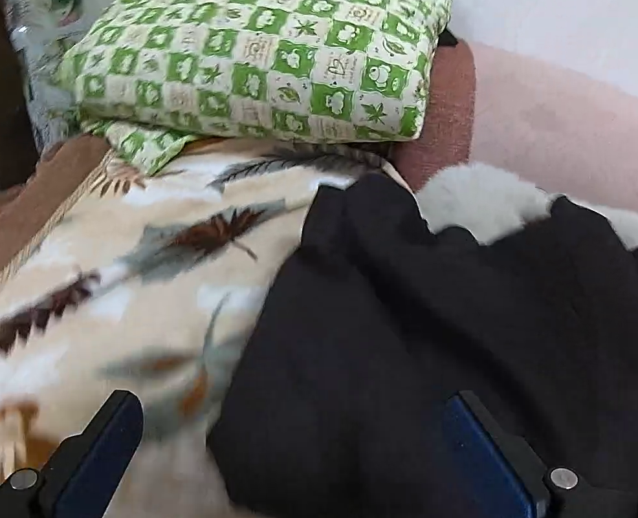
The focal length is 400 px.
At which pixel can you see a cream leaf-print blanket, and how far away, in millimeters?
(70,317), 301 millimeters

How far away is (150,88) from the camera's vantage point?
437 mm

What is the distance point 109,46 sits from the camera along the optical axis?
43.0cm

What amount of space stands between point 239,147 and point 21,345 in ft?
1.175

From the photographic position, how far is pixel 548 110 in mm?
447

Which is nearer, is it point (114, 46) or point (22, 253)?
point (22, 253)

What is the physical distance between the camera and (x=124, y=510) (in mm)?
180

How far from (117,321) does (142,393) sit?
8.4 centimetres

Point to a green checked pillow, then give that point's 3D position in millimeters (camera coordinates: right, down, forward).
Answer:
(257, 65), at (-63, -211, 395)

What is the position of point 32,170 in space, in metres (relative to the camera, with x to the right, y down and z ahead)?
(-0.680, -0.226, 0.761)

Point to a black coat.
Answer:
(490,343)

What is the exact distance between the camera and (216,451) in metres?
0.186

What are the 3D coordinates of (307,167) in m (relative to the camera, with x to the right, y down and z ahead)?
(-0.014, -0.117, 0.500)

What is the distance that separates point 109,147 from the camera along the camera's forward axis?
0.509 meters

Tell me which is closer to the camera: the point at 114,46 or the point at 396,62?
the point at 396,62

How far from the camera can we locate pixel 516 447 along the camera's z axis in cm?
7.8

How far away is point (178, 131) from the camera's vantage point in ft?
1.647

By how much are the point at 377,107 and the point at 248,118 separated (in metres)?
0.153

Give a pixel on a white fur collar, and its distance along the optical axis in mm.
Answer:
(484,197), 346 mm

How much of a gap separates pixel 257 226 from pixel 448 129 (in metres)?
0.274

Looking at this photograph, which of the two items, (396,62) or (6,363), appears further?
(396,62)
